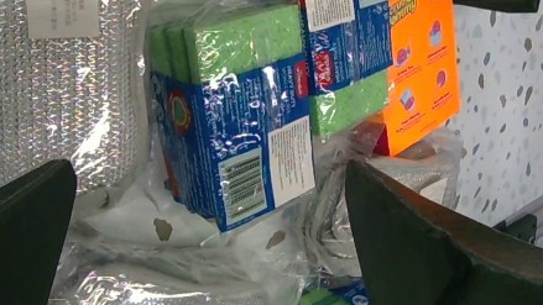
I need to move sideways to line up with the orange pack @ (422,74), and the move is 163 millimeters right.
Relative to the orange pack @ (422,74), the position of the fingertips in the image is lower.
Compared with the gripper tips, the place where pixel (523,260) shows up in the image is lower.
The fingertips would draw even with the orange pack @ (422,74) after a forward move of 188 millimeters.
